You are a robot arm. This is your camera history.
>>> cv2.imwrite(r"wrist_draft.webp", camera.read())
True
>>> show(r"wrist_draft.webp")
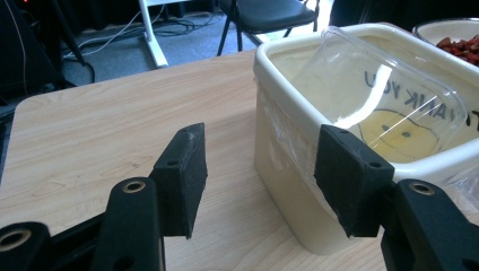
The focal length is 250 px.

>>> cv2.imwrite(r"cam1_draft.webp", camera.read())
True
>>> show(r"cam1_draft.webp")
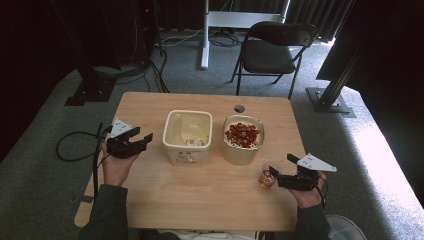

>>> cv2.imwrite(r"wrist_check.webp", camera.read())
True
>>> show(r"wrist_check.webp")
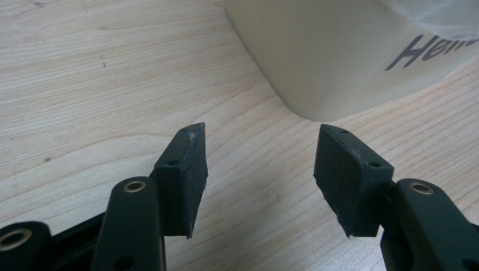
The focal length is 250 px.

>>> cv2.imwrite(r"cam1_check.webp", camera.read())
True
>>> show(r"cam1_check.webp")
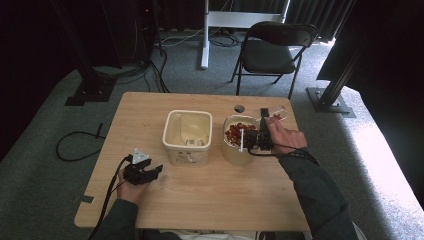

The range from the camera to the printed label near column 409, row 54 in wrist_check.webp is 4 inches.
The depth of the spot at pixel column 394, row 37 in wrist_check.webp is 4 inches.
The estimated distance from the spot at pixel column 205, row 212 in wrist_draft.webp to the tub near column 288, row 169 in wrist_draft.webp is 4 inches.
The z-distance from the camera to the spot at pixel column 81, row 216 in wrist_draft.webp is 10 inches.
